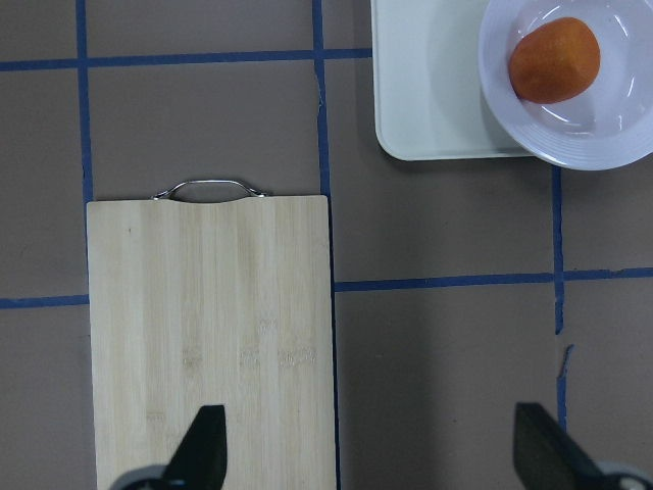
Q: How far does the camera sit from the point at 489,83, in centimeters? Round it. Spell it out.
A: forty-six centimetres
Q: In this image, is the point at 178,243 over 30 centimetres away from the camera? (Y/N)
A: Y
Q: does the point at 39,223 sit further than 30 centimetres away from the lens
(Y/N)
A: Y
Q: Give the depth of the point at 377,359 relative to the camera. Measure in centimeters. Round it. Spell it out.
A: forty-nine centimetres
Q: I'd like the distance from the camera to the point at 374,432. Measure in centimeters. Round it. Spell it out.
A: forty-nine centimetres
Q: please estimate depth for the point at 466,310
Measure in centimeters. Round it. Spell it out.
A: forty-nine centimetres
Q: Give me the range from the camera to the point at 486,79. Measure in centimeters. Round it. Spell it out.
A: forty-six centimetres
